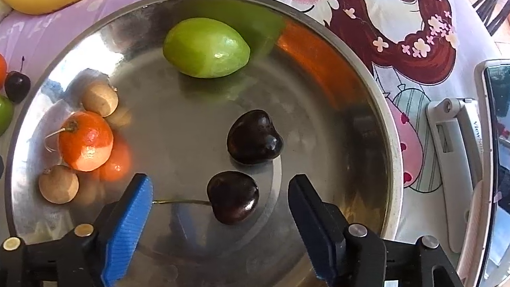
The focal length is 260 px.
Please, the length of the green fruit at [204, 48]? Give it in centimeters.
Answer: At full length, the green fruit at [204, 48] measures close to 5.4cm.
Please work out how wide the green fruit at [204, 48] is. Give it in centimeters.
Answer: A grasp on the green fruit at [204, 48] requires a jaw opening of about 3.7cm.
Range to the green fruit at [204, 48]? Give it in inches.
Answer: The green fruit at [204, 48] lies at roughly 6.1in from the camera.
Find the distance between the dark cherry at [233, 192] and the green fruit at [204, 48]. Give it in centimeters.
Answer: The dark cherry at [233, 192] and the green fruit at [204, 48] sit about 8.3cm from each other.
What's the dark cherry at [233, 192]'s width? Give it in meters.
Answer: The physical width of the dark cherry at [233, 192] comes out to 0.025m.
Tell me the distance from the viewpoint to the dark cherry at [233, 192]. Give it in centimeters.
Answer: Looking through the camera, the dark cherry at [233, 192] is about 12.5cm away.
